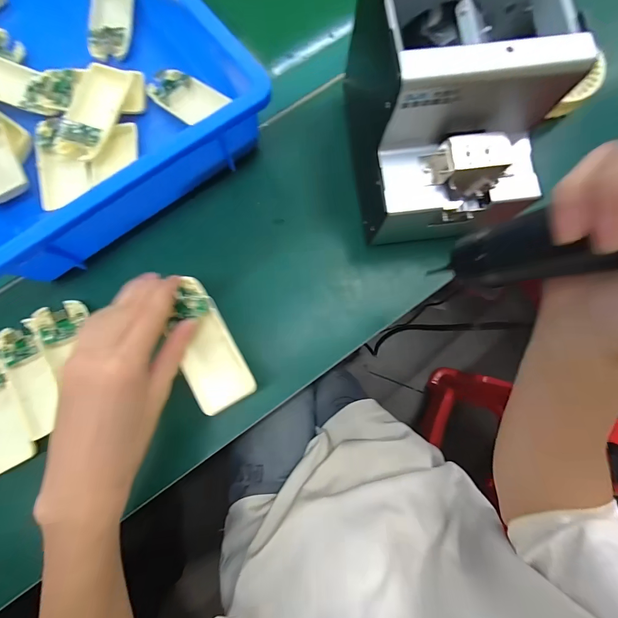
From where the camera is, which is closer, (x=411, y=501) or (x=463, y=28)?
(x=463, y=28)

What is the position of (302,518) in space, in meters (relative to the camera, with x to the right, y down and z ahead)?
(-0.008, 0.234, 0.374)

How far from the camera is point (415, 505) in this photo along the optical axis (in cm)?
39.5

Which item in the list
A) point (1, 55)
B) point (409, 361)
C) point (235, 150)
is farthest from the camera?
point (409, 361)

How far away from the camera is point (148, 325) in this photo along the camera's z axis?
221mm

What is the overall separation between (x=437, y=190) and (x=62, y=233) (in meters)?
0.303

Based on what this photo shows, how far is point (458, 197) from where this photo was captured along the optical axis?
0.263m

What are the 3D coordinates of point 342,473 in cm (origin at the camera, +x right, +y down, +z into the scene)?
(4.0, 20.1, 41.1)

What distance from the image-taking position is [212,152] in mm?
300

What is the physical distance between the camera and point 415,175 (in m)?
0.263

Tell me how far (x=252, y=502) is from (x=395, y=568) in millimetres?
180

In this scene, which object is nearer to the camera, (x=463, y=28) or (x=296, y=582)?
(x=463, y=28)

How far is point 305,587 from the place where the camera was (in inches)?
12.92

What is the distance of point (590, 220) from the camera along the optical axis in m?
0.125

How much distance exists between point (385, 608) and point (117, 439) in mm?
297

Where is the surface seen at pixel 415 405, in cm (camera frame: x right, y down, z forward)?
(32.9, 29.9, 104.6)

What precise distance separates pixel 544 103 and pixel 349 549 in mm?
436

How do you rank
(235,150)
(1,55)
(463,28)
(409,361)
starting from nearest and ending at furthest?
1. (463,28)
2. (235,150)
3. (1,55)
4. (409,361)

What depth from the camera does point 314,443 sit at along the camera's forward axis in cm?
43.9

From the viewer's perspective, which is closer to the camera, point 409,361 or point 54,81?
point 54,81

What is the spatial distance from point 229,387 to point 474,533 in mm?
317

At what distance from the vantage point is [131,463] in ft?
0.693

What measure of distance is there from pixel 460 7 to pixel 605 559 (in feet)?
1.295
